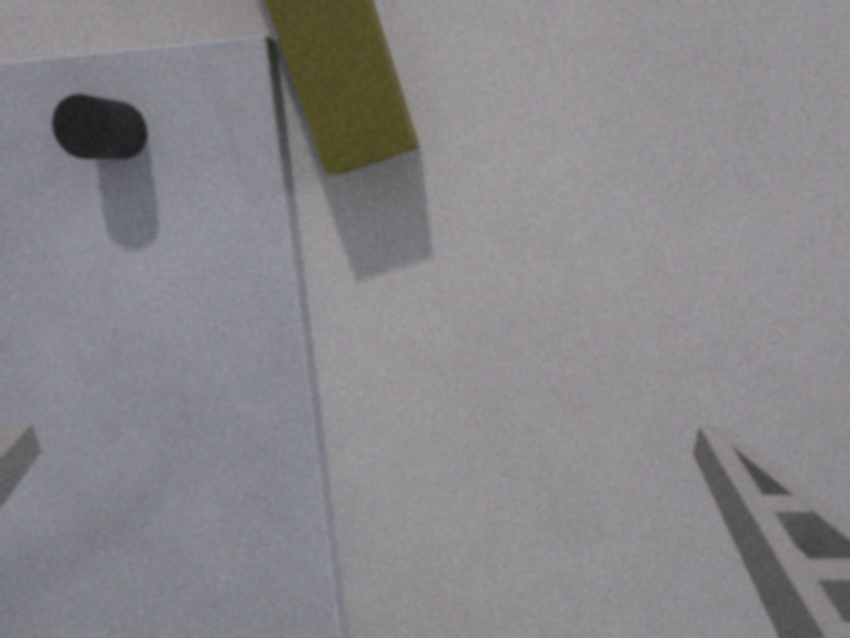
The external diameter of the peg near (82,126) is 13mm.
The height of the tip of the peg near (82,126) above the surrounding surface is 15mm.
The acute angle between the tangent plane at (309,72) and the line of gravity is 90 deg.
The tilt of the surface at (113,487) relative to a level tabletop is 0 deg.
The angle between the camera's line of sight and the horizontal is 77 deg.
